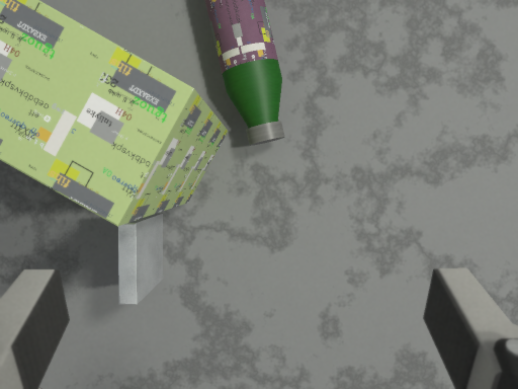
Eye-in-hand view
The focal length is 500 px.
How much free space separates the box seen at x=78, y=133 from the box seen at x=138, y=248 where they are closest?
1.9 cm
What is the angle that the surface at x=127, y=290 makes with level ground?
0°
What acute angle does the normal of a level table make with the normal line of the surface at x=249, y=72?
5°
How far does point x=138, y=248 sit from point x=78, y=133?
14.3 cm
